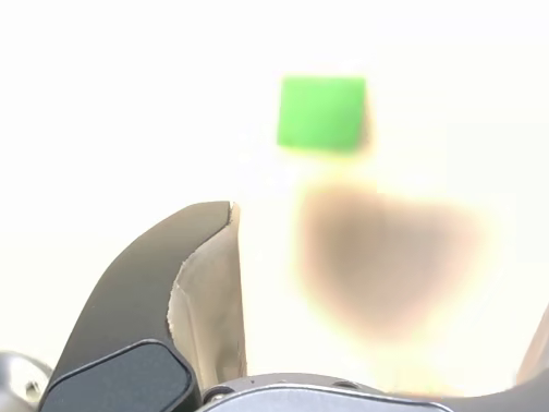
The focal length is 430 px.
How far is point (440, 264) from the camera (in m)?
0.237
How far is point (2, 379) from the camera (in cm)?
34.2
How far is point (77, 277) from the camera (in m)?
0.311
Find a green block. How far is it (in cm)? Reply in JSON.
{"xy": [320, 117], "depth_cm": 22.1}
